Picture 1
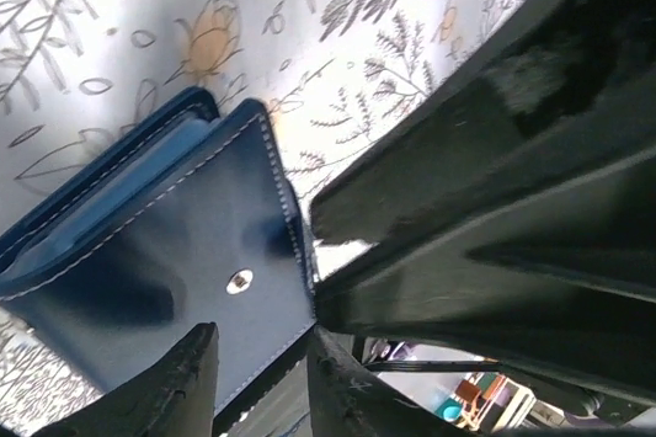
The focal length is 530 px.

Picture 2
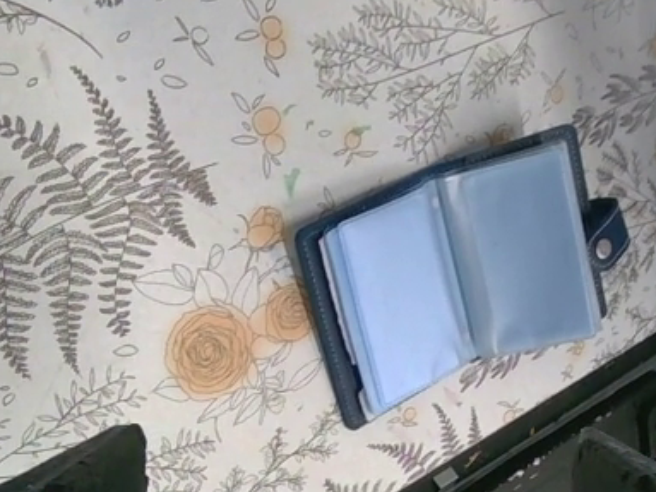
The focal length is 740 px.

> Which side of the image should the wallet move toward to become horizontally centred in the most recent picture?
left
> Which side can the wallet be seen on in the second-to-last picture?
left
